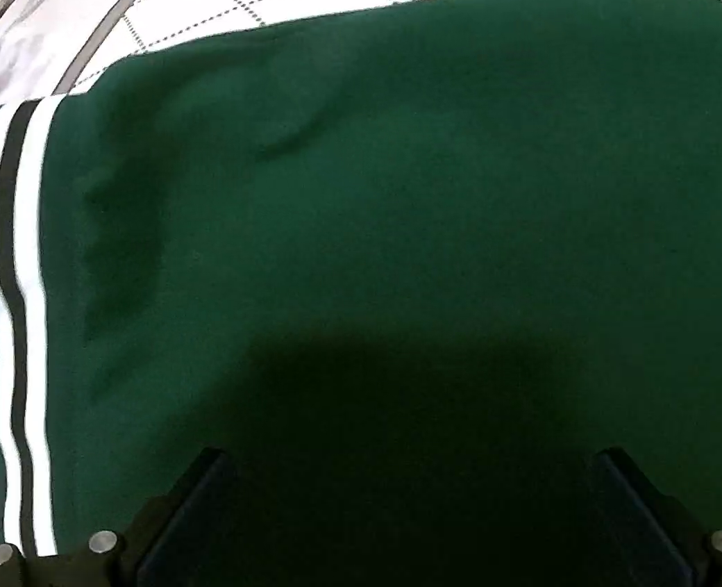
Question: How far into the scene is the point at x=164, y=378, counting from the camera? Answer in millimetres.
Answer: roughly 128 millimetres

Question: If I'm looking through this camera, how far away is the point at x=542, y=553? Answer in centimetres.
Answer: roughly 9.7 centimetres

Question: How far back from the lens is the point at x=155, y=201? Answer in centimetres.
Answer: roughly 14.5 centimetres

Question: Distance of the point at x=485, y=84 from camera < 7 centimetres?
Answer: no

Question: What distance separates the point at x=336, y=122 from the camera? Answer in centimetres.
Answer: roughly 13.9 centimetres

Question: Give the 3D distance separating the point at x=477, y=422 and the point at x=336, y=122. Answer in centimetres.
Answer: roughly 10.7 centimetres

